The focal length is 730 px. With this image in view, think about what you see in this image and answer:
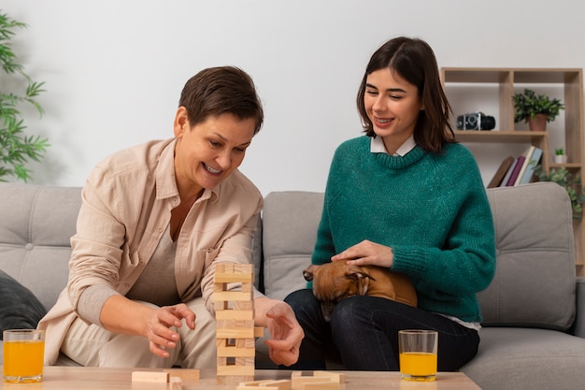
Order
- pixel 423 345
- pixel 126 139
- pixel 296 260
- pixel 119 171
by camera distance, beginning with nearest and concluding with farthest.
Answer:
pixel 423 345
pixel 119 171
pixel 296 260
pixel 126 139

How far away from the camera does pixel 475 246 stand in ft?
6.71

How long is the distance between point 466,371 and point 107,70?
9.25 feet

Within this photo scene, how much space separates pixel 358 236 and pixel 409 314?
1.14ft

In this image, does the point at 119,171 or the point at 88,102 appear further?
the point at 88,102

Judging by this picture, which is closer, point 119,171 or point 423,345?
point 423,345

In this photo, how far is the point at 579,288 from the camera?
8.41ft

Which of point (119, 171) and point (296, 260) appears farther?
point (296, 260)

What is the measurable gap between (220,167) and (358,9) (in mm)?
2572

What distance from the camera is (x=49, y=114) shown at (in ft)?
13.4

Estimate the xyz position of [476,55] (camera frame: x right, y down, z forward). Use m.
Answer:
(1.04, -0.79, 4.16)

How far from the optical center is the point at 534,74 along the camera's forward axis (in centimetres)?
409

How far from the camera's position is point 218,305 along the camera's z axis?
1300mm

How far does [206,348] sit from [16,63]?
2.90m

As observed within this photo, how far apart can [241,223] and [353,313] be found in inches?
15.0

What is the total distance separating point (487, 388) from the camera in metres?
1.99

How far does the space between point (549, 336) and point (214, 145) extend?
130cm

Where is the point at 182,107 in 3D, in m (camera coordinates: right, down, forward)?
(-0.27, -0.22, 1.81)

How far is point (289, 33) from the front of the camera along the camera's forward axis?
13.4 ft

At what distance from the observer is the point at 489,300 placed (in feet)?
8.42

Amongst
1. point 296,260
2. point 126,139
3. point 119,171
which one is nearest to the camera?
point 119,171

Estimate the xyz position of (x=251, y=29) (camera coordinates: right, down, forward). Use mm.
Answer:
(-227, -923, 4090)

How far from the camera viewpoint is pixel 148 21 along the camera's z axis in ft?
13.4
